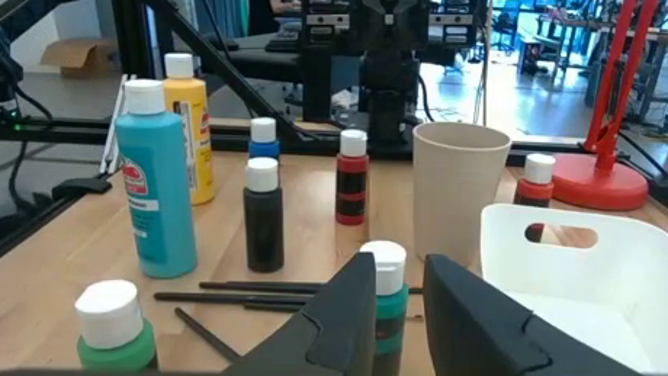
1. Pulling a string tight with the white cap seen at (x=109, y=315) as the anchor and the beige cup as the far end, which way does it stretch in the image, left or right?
right
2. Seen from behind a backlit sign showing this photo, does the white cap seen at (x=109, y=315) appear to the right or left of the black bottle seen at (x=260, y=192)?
right
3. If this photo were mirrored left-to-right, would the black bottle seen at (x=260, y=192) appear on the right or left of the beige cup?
right
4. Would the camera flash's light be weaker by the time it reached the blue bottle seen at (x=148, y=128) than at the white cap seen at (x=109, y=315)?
yes
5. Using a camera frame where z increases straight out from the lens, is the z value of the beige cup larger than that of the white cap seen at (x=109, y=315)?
yes
